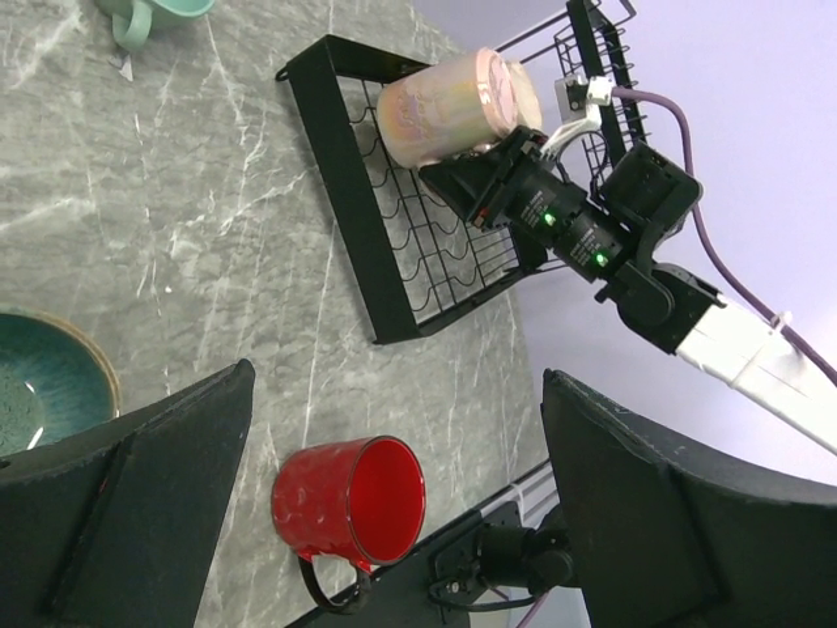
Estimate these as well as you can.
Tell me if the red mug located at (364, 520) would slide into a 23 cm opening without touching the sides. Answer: Yes.
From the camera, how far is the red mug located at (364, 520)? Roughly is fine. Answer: It's roughly 41 cm from the lens.
